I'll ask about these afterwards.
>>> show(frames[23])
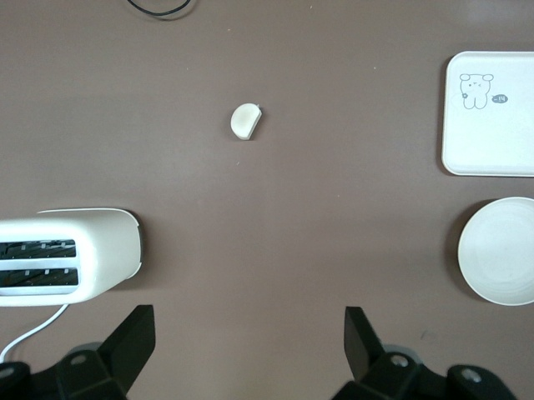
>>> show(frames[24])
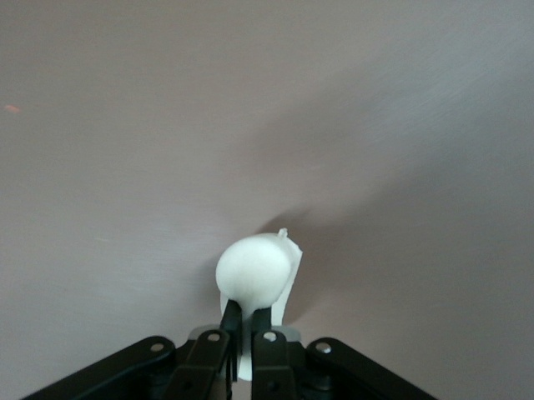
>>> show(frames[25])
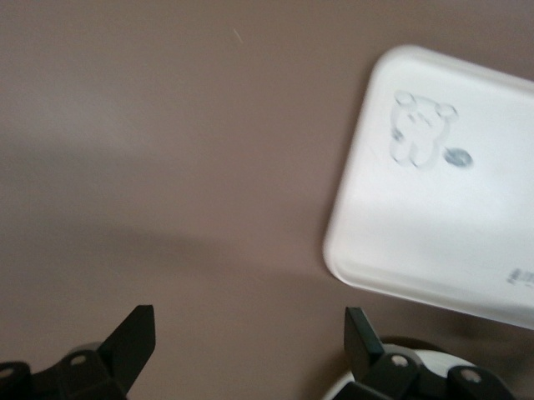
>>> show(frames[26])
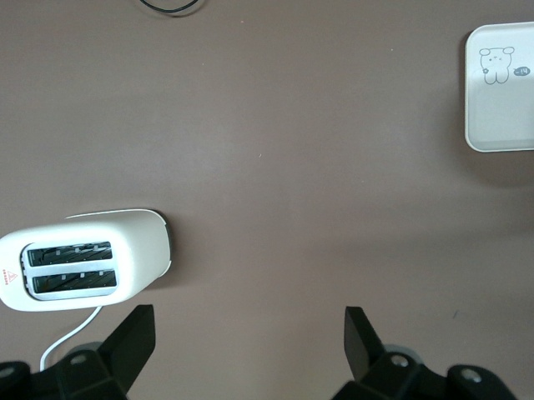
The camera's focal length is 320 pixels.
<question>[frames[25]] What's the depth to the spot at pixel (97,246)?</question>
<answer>29.1 cm</answer>
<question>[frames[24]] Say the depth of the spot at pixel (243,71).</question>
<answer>19.0 cm</answer>
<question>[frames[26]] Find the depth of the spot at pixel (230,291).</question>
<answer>62.8 cm</answer>
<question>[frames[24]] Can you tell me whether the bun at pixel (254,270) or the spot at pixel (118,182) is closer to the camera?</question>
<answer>The bun at pixel (254,270)</answer>
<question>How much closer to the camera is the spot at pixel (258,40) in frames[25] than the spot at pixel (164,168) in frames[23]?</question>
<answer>32.5 cm</answer>
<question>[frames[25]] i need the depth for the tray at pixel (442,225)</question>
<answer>30.1 cm</answer>
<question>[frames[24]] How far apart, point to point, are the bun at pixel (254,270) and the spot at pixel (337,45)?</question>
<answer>13.8 cm</answer>
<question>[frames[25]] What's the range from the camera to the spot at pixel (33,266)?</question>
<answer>28.9 cm</answer>
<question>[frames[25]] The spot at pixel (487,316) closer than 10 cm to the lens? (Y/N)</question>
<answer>N</answer>
